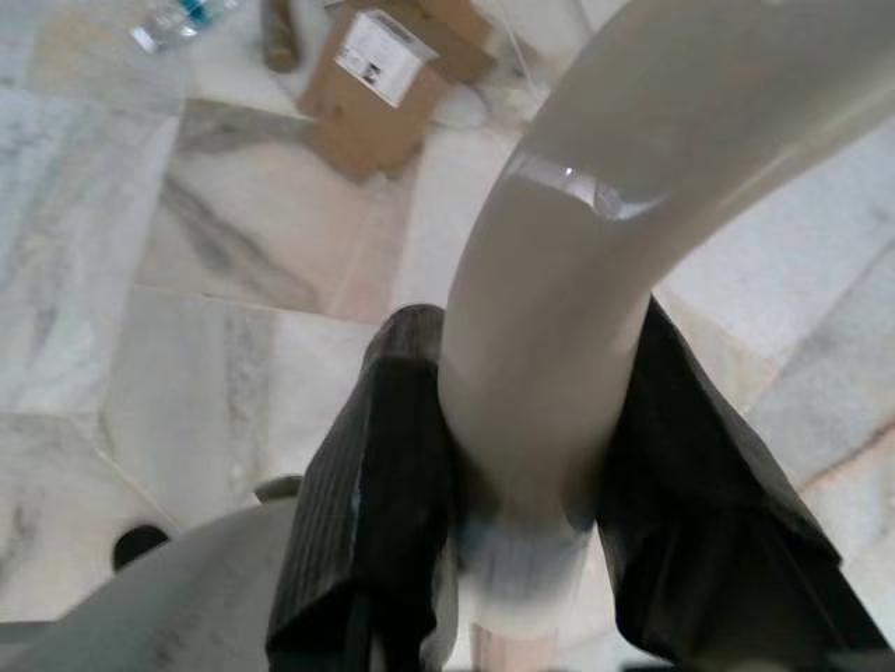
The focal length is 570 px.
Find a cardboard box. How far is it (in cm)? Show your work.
Position in the image: (385, 70)
Opposite edges: (334, 26), (432, 111)
Span in the image = sqrt((432 - 334)^2 + (111 - 26)^2) = 130 px
Real span: about 15.7 cm
Distance = focal length * real span / span in the image = 570 * 15.7 / 130 = 68.8 cm
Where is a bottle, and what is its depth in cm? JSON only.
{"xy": [175, 23], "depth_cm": 75.5}
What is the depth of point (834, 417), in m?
0.676
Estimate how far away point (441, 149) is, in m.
0.719
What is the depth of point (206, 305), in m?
0.701
